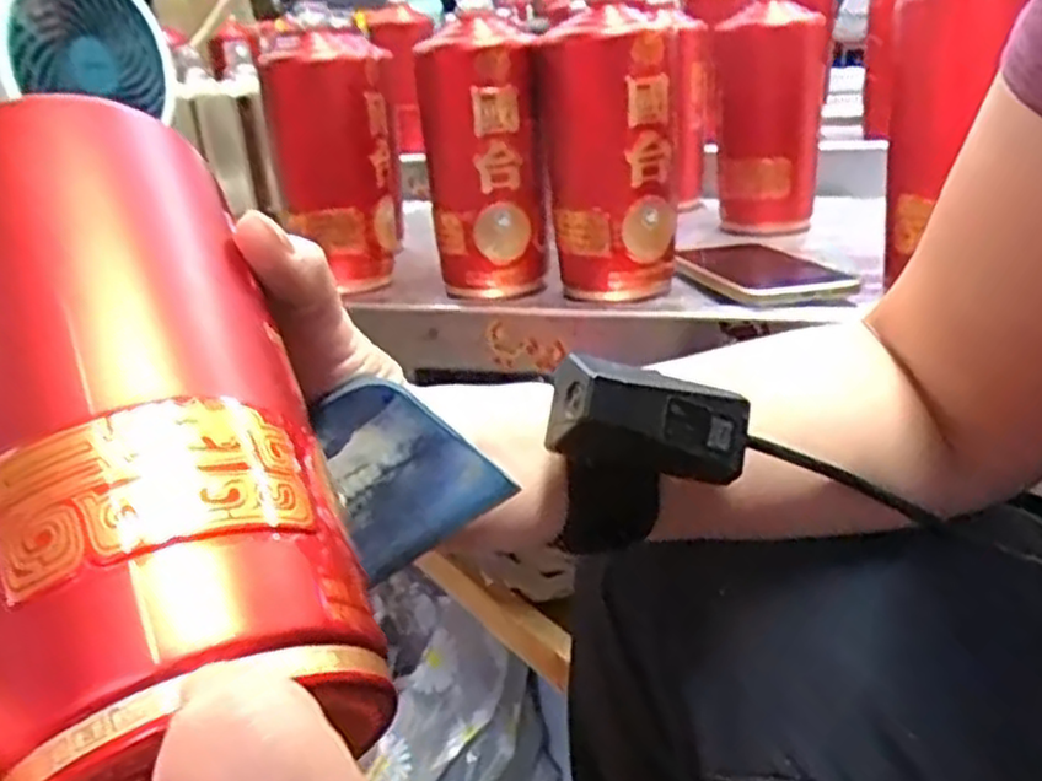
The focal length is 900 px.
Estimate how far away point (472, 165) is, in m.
0.580
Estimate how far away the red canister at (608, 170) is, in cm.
60.0
